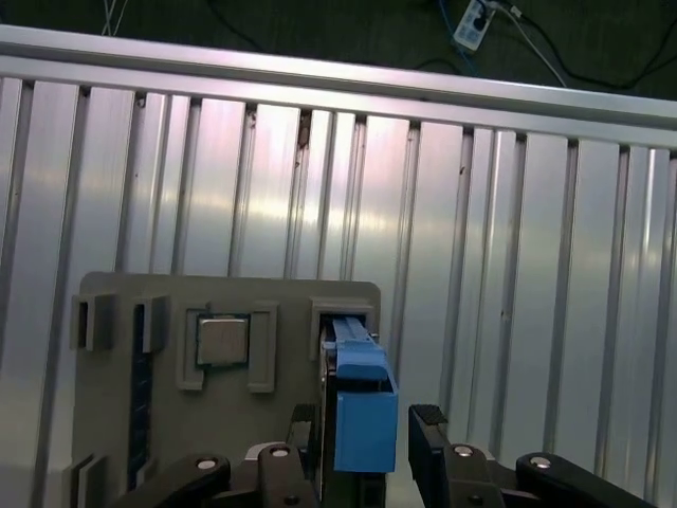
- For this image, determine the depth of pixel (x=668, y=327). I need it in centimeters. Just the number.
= 30.8
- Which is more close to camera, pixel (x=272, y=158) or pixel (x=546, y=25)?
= pixel (x=272, y=158)
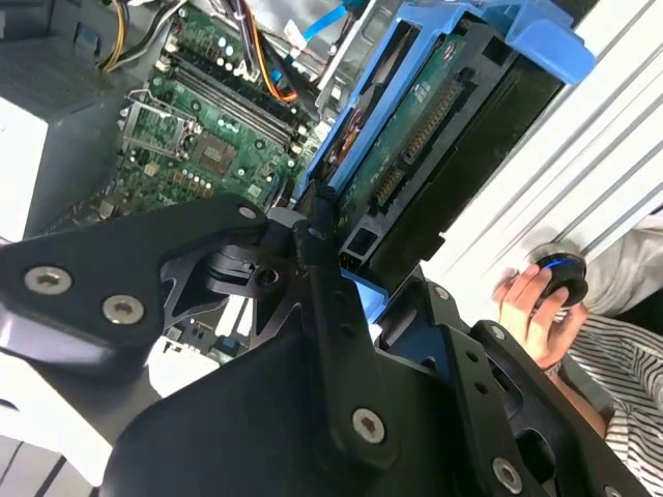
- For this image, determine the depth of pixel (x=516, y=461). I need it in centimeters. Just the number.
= 7.4
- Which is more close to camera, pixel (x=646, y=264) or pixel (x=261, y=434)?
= pixel (x=261, y=434)
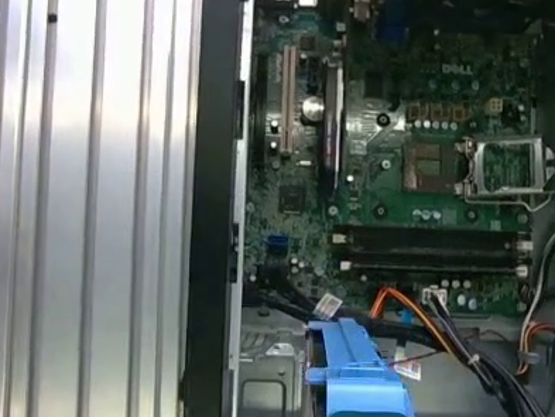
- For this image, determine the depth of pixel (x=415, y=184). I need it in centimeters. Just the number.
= 45.0
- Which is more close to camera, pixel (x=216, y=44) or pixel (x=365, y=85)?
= pixel (x=216, y=44)
